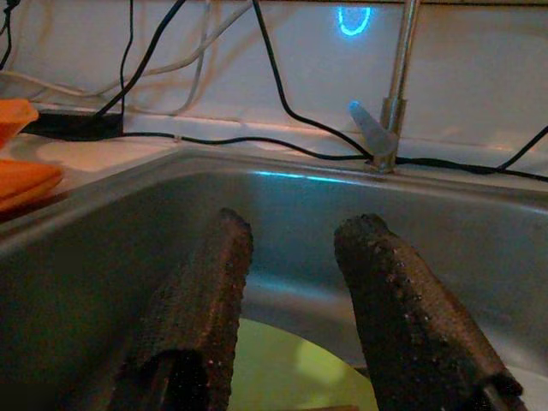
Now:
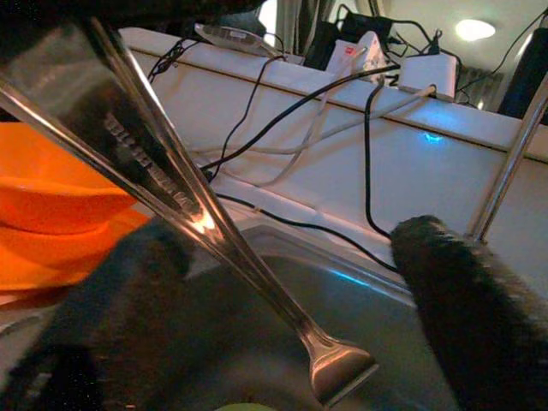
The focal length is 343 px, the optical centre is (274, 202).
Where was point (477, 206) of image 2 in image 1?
[392, 70]
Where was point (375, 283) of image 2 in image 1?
[309, 174]
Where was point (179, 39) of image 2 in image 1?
out of view
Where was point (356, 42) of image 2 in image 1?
out of view
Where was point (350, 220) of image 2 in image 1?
[277, 123]
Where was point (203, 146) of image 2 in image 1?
[100, 86]
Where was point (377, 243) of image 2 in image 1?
[308, 138]
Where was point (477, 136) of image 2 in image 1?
out of view
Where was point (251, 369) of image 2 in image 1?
hidden
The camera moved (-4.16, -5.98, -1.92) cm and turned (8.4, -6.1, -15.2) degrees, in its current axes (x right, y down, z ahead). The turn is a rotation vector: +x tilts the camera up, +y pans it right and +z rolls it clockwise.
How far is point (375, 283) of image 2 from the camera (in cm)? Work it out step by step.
Match in image 1: (309, 174)
Lens distortion: small
With the camera's turn undone = (309, 174) rotated by (-8.4, 6.1, 15.2) degrees = (346, 239)
Parallax in y = 239 - 283 = -44 px
Pixels from centre = 239 - 202 = 37 px
Depth = (focal length · move down - pixels from centre · move ahead) / parallax = (343 · (-5.98) - 37 · (-1.92)) / (-44) = (-2051.14 - (-71.04)) / (-44) = -1980.1 / (-44) = 45.0 cm
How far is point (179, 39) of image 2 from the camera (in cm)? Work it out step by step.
Match in image 1: out of view, so can't triangulate
Depth by eye ≈ 61.0 cm
